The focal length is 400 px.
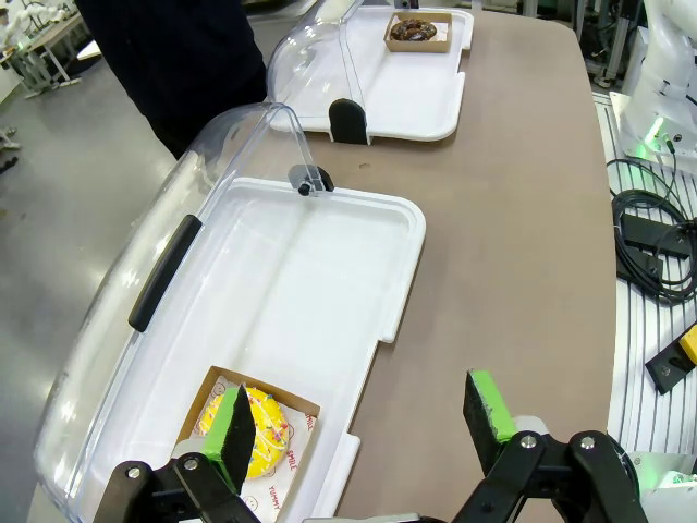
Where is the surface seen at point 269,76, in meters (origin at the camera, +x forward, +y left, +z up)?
(0.546, 0.119, 0.290)

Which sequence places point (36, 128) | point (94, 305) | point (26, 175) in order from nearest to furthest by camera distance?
point (94, 305), point (26, 175), point (36, 128)

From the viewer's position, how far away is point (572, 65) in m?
0.62

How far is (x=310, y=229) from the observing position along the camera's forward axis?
0.50 m

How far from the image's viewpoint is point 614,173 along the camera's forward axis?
64.5cm

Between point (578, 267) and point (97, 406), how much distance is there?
19.63 inches

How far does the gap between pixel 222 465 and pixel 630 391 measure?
0.59 metres

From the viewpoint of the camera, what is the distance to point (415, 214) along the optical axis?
1.505 ft

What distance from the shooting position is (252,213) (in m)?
0.53

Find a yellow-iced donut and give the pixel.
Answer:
(263, 435)

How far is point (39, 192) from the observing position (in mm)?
2318

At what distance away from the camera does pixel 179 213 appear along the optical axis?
0.963 feet

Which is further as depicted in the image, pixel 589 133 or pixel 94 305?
pixel 589 133

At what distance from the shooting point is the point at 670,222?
566mm

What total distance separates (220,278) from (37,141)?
12.686 feet

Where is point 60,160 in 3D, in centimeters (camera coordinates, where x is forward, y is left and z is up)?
(247.3, 228.7, 84.8)

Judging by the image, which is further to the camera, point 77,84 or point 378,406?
point 77,84

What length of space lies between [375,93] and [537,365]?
494 millimetres
